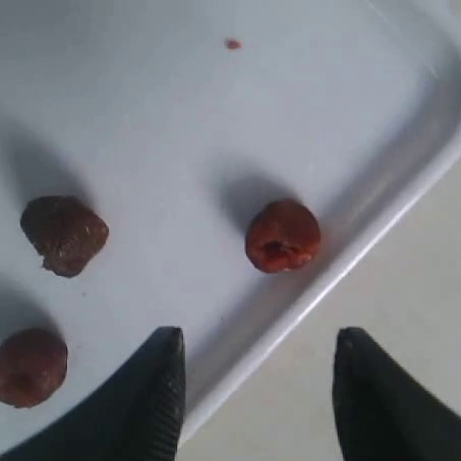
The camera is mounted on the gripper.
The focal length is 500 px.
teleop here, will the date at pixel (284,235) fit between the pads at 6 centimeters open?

yes

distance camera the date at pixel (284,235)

approximately 0.166 meters

